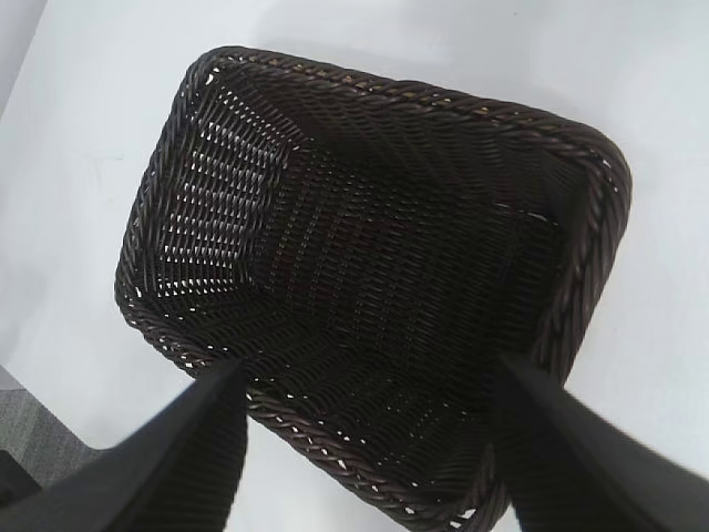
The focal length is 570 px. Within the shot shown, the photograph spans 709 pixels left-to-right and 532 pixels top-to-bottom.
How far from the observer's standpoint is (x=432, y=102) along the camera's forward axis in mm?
276

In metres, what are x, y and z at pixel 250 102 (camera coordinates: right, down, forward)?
(-0.073, -0.103, 0.389)

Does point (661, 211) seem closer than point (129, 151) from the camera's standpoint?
Yes

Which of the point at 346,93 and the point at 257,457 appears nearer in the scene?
the point at 346,93

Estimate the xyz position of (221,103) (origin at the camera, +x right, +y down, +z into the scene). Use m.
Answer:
(-0.093, -0.101, 0.384)

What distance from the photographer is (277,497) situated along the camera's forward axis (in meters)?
0.393

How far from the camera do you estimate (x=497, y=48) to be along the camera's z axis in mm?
386

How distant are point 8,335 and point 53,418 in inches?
4.59

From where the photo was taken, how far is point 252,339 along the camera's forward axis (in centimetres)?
36.1

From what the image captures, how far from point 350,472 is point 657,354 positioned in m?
0.174

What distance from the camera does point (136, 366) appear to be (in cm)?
48.7

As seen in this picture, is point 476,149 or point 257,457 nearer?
point 476,149

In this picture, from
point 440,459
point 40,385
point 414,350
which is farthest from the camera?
point 40,385

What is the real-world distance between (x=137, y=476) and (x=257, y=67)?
0.301 meters

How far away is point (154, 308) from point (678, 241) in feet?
1.030

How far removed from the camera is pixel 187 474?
0.290 ft

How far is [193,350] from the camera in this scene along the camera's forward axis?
333mm

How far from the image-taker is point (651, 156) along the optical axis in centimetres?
32.6

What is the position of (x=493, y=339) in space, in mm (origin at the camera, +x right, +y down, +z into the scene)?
(80, 51, 337)

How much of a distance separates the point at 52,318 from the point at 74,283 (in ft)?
0.137

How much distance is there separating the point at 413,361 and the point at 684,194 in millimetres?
180

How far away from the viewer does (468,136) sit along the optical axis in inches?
11.01

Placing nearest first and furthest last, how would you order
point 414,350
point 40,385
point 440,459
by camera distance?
point 440,459 < point 414,350 < point 40,385
